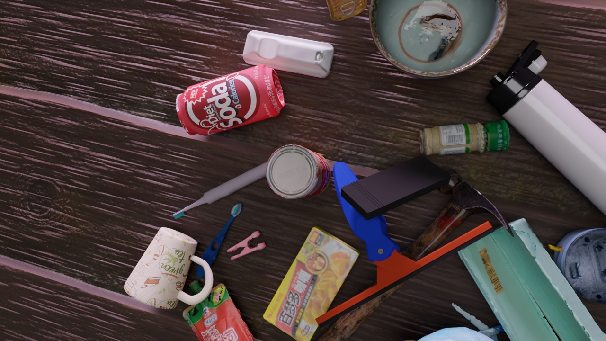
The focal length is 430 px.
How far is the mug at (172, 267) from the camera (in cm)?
63.1
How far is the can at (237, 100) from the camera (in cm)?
62.3
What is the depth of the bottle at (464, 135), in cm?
57.8
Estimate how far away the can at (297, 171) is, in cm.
57.6
